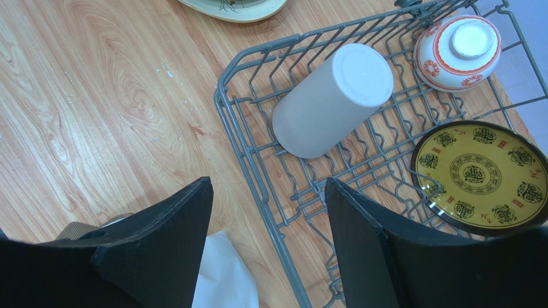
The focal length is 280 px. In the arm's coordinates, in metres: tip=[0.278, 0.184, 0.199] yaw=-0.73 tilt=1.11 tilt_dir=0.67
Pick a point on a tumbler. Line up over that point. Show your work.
Tumbler: at (331, 99)
Where the gripper would land: (220, 198)
Gap right in the picture ≈ 0.073 m
Gap up in the picture ≈ 0.079 m
Picture right, in the arm's axes = (cos(yaw), sin(yaw)) = (cos(-0.73), sin(-0.73)) = (0.745, -0.667)
Picture up, in the arm's axes = (-sin(yaw), cos(yaw)) = (0.667, 0.745)
Move = gap right * picture right + gap up * picture up = 0.073 * (0.745, -0.667) + 0.079 * (0.667, 0.745) = (0.107, 0.010) m
Target = tip + move = (0.278, 0.184) + (0.107, 0.010) = (0.385, 0.194) m
Distance to move = sqrt(0.107^2 + 0.010^2) = 0.107 m
Lined up already (within 0.02 m)? 0.107 >= 0.02, so no
